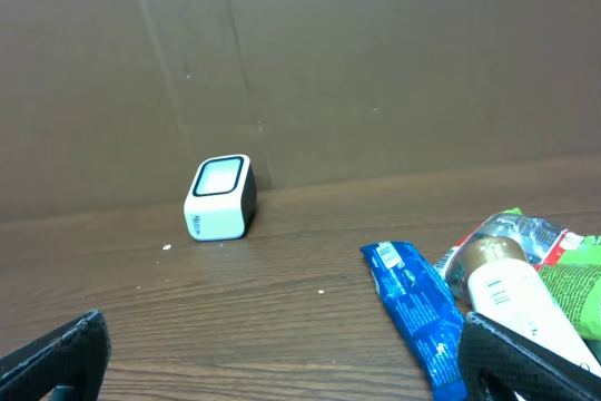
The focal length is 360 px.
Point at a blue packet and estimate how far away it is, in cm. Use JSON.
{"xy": [412, 287], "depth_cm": 32.2}
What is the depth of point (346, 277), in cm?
39.6
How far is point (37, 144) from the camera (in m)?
0.724
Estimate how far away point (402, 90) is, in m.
0.547
